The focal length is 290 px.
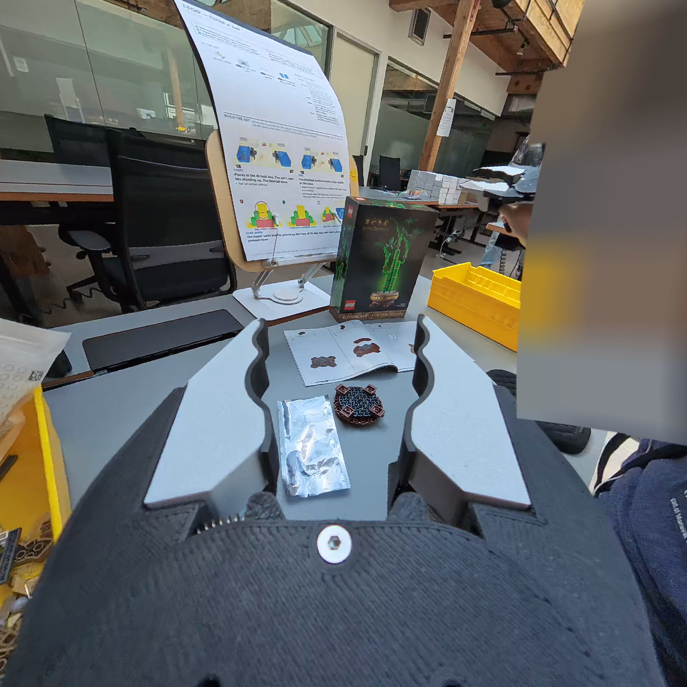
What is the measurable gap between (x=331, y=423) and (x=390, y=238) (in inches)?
15.65

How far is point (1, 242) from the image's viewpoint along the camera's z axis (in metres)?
1.85

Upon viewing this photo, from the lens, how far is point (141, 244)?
1.15 meters

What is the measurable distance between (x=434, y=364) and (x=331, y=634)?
0.245ft

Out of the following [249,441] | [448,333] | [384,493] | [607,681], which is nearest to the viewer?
[607,681]

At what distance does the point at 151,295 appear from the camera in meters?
1.24

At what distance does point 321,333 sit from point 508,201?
0.44 metres

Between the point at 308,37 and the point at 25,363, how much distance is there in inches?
209.47

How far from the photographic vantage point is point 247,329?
0.395 feet

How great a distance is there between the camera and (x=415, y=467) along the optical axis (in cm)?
7.1

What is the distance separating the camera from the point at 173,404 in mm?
84

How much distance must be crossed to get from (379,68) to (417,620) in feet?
20.72

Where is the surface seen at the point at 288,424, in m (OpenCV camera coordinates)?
(-0.080, 0.116, 0.415)

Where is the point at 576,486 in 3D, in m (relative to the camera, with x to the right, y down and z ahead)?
(0.050, 0.031, 0.062)

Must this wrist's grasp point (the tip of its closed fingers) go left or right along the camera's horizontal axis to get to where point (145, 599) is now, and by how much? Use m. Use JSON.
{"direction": "left", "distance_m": 0.030}

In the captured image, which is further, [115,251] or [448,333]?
[115,251]

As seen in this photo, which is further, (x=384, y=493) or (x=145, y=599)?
(x=384, y=493)

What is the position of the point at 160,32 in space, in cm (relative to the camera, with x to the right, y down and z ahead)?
(-183.0, -310.7, 288.1)

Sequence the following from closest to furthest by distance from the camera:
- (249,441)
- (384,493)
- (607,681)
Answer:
(607,681)
(249,441)
(384,493)

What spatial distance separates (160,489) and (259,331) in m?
0.07

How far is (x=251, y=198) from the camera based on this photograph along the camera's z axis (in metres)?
0.52

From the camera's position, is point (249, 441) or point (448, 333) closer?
point (249, 441)

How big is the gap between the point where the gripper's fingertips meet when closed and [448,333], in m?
0.63

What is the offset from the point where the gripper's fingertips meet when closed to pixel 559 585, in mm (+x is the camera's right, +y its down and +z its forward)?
(37, 55, -105)

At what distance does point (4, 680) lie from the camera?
4.0 centimetres

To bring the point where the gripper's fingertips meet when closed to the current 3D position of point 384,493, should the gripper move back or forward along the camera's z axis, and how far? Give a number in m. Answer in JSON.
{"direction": "forward", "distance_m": 0.205}

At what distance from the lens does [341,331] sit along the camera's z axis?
63.7 cm
